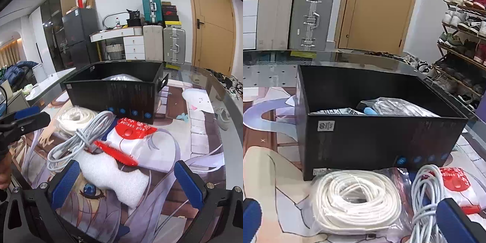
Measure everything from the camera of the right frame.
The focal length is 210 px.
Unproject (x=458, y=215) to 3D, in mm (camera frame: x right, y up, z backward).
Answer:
(46, -44, -86)

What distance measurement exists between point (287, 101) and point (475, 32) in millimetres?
1587

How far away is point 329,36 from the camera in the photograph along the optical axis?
7.470ft

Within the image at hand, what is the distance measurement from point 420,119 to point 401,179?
0.067 metres

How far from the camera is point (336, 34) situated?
2.291 metres

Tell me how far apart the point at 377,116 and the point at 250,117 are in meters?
0.180

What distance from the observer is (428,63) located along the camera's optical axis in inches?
90.72

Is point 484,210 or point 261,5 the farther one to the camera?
point 261,5

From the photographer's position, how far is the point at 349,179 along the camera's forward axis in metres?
0.177

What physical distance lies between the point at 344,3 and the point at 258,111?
2259mm

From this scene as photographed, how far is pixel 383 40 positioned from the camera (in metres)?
2.537

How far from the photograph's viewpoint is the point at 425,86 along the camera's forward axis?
0.284m

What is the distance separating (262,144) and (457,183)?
0.219m

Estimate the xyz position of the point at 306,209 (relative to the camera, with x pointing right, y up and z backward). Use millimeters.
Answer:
(-49, -75, -162)

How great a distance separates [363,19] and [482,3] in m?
1.403

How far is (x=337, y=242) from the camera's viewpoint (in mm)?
143

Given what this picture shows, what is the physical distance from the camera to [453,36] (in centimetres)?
168.9

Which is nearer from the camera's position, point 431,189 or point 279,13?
point 431,189

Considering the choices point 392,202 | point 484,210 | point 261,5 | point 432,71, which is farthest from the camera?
point 432,71

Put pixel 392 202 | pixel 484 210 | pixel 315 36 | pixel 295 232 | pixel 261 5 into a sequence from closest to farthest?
pixel 295 232
pixel 392 202
pixel 484 210
pixel 261 5
pixel 315 36

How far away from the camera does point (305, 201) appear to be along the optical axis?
16.9 centimetres

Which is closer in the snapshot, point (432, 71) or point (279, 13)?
point (279, 13)

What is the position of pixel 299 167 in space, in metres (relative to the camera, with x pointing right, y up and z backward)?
(-0.066, -0.046, -0.199)
